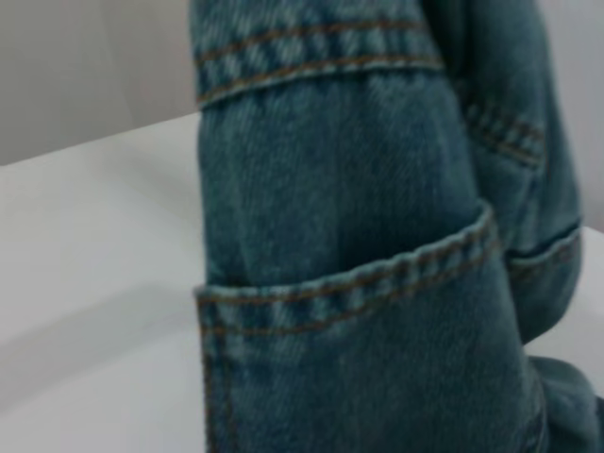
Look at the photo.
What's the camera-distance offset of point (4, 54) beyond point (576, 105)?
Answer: 15.6 inches
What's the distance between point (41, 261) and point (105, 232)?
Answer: 2.0 inches
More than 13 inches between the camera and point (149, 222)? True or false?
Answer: true
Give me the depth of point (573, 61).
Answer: 15.2 inches
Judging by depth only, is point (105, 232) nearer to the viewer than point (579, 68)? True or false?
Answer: false
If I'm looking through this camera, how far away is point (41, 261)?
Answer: 16.6 inches
